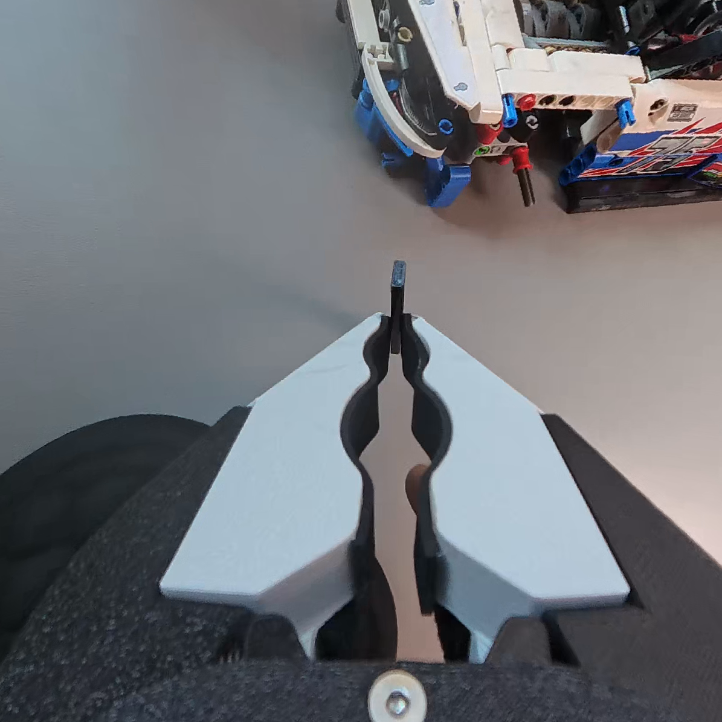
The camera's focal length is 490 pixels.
From the look of it, the grey table at (72, 97) is 16.8cm from the camera.
The photo places the thin black pin at (397, 295) at a depth of 14.3cm.
Point (161, 89) is at a depth of 17.5cm.
The photo places point (330, 35) at a depth of 19.4cm.
Straight-line distance, the grey table at (72, 97) to point (497, 484): 18.1cm.
